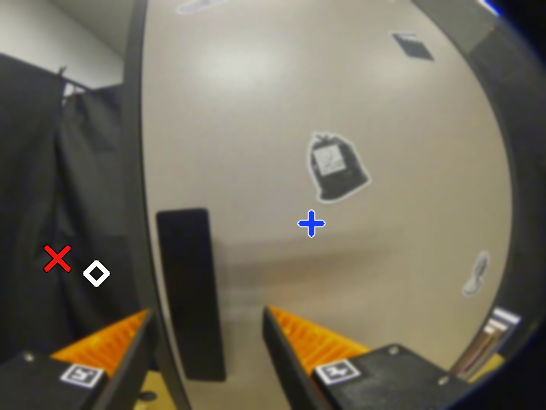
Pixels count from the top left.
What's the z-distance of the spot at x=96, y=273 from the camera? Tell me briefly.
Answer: Roughly 72.8cm from the viewpoint.
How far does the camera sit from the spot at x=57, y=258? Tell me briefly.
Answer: Estimated at 67.7cm.
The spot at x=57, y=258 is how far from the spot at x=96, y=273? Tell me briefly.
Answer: Somewhere around 18.5cm.
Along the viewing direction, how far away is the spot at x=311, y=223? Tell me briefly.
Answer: Depth: 15.7cm.
